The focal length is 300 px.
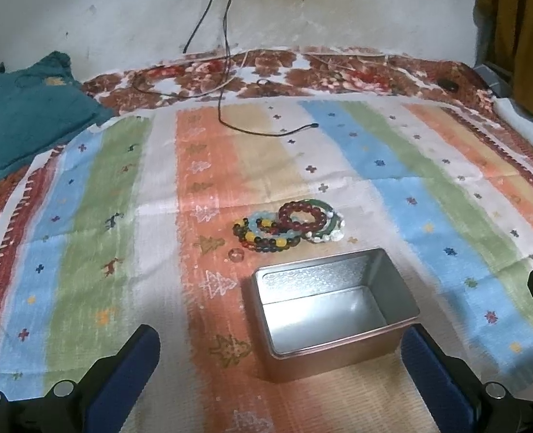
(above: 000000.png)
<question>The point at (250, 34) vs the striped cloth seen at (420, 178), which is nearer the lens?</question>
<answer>The striped cloth seen at (420, 178)</answer>
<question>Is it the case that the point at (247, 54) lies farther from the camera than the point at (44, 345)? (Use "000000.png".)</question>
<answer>Yes</answer>
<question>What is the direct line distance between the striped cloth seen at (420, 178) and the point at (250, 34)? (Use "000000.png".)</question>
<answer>32.2 inches</answer>
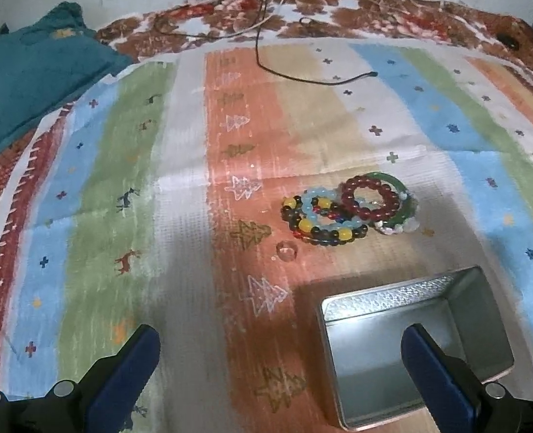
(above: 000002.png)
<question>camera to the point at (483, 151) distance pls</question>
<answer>14.1 inches</answer>
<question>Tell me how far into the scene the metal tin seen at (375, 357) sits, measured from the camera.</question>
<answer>8.6 inches</answer>
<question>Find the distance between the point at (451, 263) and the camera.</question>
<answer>10.5 inches</answer>
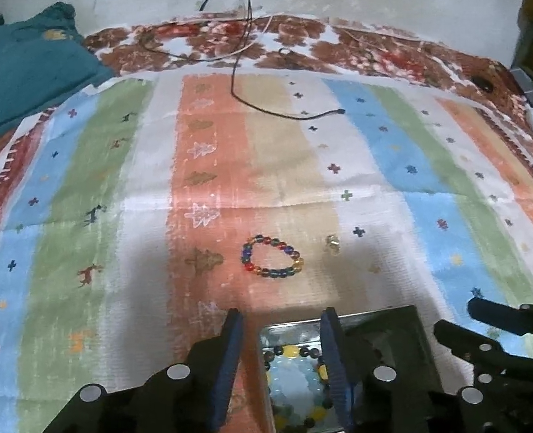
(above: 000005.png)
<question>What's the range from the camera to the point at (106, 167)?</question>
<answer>15.6 inches</answer>
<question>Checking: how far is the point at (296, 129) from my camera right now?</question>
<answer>19.4 inches</answer>
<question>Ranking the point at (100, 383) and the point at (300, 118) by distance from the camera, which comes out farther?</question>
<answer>The point at (300, 118)</answer>
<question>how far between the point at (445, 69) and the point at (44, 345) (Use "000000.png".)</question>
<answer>58.6 inches</answer>
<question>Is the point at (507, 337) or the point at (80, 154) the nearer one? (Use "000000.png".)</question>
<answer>The point at (507, 337)</answer>
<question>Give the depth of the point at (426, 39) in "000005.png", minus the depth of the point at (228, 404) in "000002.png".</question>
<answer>27.1 inches</answer>
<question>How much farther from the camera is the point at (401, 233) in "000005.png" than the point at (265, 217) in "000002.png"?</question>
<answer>2.0 inches</answer>
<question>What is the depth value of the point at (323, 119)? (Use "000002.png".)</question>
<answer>16.1 inches</answer>
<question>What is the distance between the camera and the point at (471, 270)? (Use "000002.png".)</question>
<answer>7.6 inches</answer>
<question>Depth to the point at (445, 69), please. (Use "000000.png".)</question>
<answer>39.2 inches</answer>
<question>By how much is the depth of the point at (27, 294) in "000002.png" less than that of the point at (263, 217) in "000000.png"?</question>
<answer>6.1 inches</answer>
